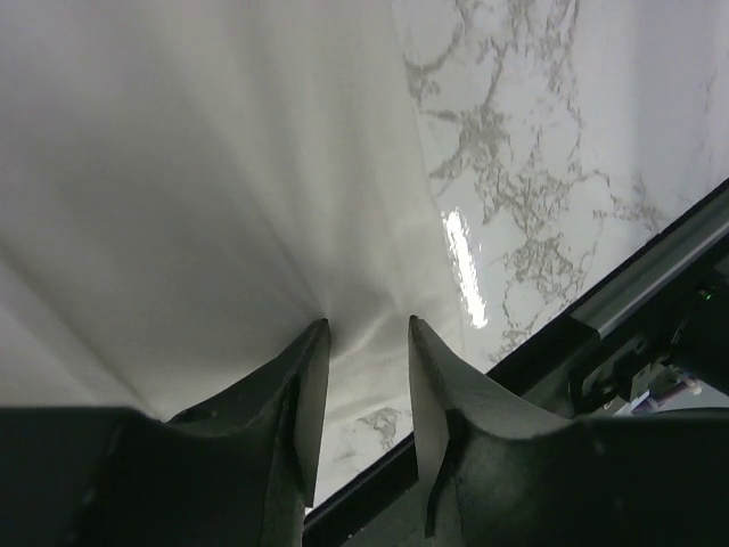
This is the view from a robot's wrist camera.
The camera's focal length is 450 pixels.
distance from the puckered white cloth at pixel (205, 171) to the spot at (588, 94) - 14 cm
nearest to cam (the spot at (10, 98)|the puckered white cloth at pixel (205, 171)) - the spot at (10, 98)
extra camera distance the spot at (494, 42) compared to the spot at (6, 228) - 4 cm
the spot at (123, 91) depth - 10 cm
